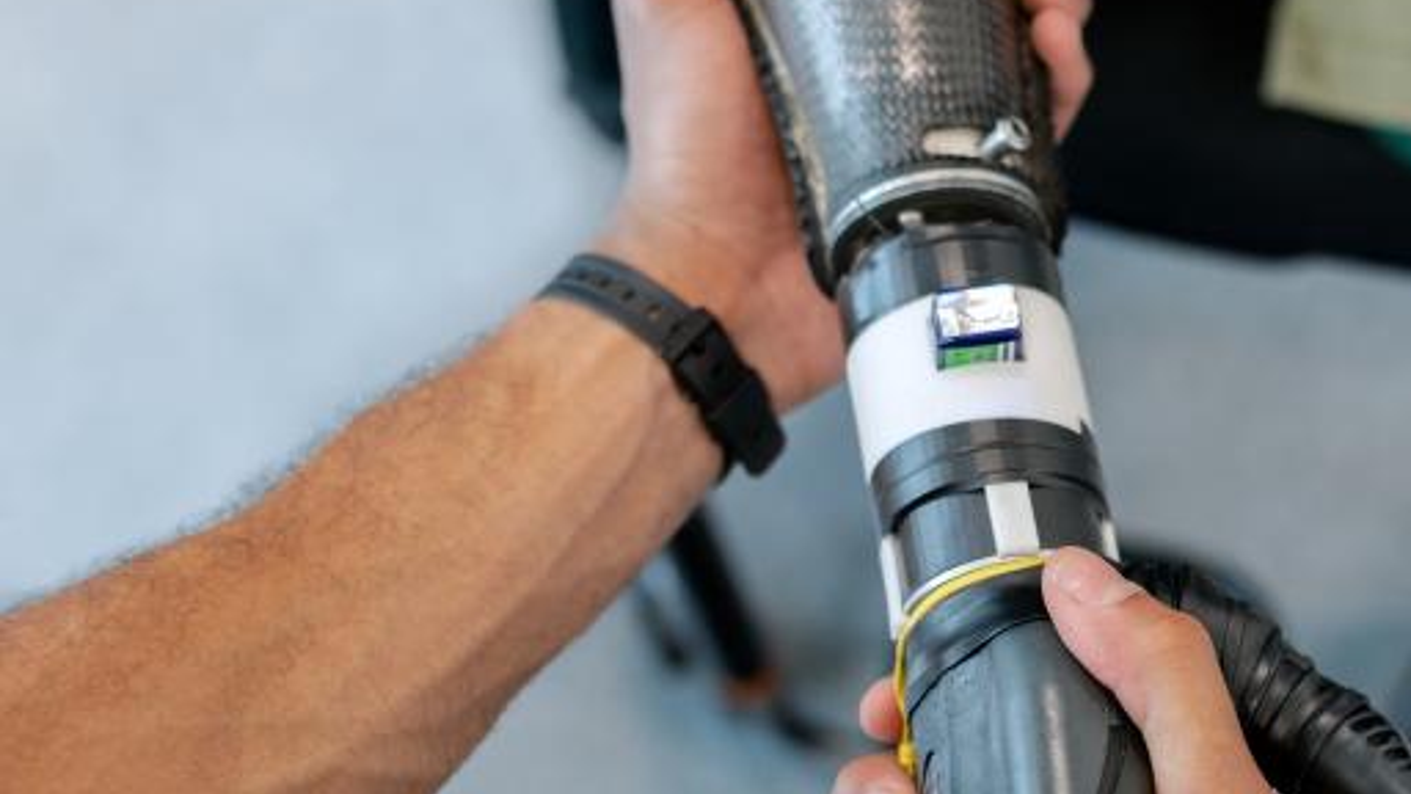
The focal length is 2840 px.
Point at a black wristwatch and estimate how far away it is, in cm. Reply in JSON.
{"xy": [682, 354], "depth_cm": 66.9}
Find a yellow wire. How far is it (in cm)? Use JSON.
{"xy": [910, 770], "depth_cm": 56.4}
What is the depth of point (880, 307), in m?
0.573
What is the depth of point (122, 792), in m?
0.584
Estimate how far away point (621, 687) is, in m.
0.978
